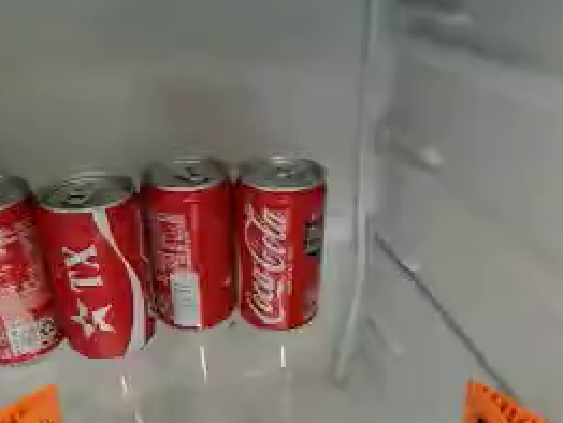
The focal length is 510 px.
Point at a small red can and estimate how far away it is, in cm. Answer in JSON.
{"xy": [278, 198], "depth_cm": 29.6}
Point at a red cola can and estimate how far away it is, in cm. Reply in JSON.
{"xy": [87, 211], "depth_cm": 26.8}
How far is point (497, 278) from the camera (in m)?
0.300
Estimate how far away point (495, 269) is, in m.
0.301
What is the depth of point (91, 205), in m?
0.272
